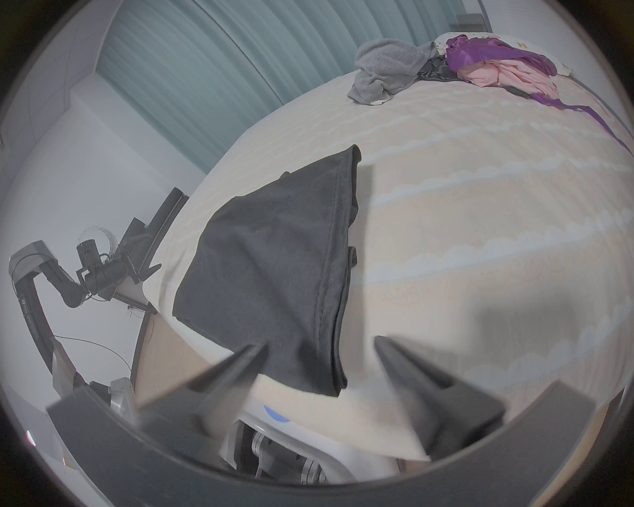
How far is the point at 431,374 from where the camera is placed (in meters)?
0.064

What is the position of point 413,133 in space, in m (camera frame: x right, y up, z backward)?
(0.125, 0.154, -0.175)

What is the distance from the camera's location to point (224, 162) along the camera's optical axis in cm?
79.0

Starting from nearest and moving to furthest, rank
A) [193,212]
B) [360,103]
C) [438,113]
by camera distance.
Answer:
[438,113] < [360,103] < [193,212]

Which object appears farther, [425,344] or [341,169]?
[341,169]

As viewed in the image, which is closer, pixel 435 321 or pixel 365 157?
pixel 435 321

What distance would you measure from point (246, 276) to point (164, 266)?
0.537 meters

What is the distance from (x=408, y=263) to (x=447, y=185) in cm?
8.5

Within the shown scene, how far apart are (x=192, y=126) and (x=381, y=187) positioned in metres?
2.463

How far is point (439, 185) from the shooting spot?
127 millimetres

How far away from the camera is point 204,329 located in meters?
0.194

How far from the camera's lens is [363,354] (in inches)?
3.93

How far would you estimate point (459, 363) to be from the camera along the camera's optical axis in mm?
68

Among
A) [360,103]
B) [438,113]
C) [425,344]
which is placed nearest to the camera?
[425,344]

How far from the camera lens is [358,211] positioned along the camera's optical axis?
0.529ft

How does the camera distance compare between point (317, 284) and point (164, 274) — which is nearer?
point (317, 284)

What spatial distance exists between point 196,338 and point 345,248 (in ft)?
0.790

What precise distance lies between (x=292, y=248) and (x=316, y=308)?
6.7 cm

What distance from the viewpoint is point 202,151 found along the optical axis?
5.847 feet

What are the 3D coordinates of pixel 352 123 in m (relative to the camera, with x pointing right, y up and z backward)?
(0.066, 0.236, -0.263)

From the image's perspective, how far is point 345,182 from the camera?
0.547 ft

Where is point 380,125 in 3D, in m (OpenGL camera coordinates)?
(0.099, 0.199, -0.219)

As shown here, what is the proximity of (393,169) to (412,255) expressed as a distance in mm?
105
